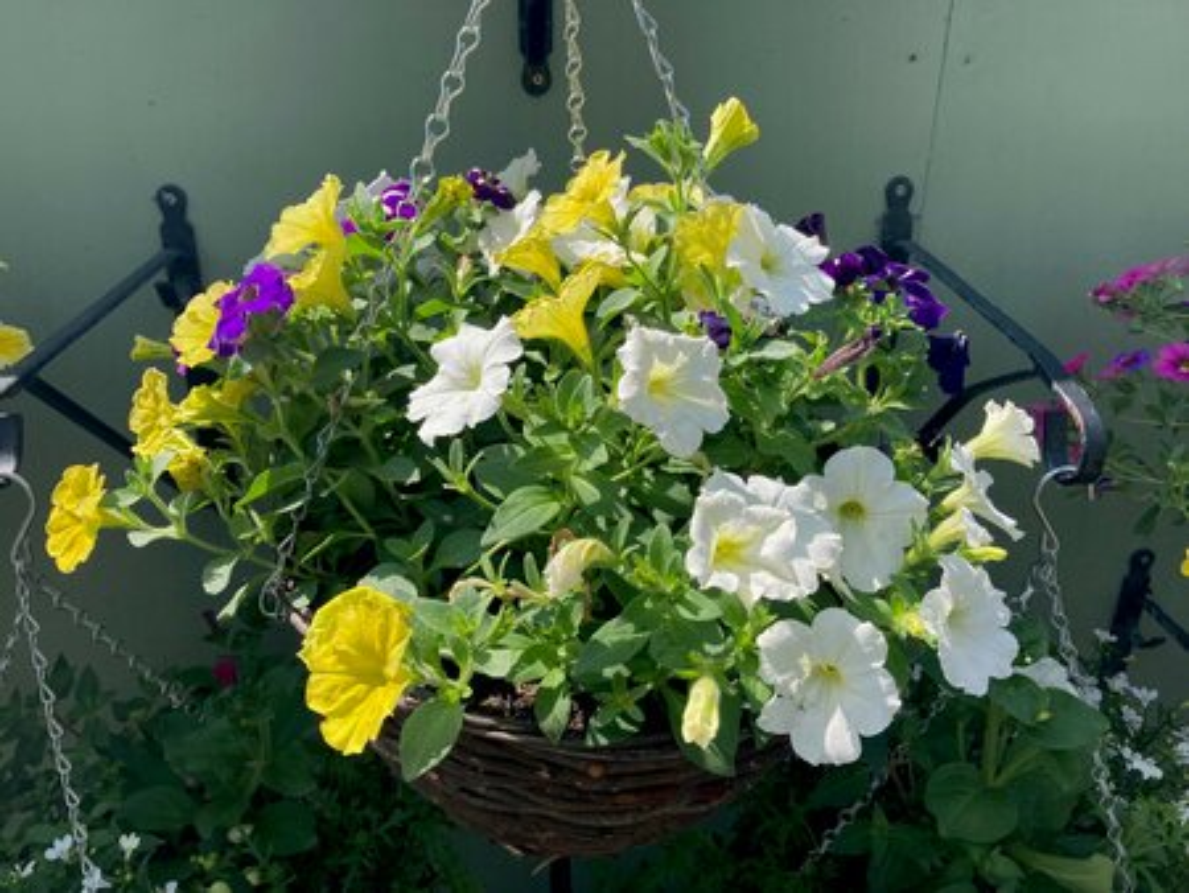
I'd like the distance from the camera to the black metal bracket @ 1013,334.
(1) 128.9 centimeters
(2) 246.0 centimeters
(3) 67.5 centimeters
(4) 469.5 centimeters
-> 1
open gripper how much for the white petunia flower @ 828,685?
(1) 6.7 centimeters
(2) 13.7 centimeters
-> 1
Give me the longest visible dimension of the yellow petunia flower @ 358,664.
(1) 7.4 centimeters
(2) 2.5 centimeters
(3) 4.3 centimeters
-> 1
How far does the hanging basket @ 574,785 lie from the point of view of this shot?
(1) 66.1 centimeters
(2) 97.5 centimeters
-> 2
How much distance separates the camera from the yellow petunia flower @ 358,664?
(1) 91.3 centimeters
(2) 574.2 centimeters
(3) 311.0 centimeters
(4) 168.5 centimeters
-> 1
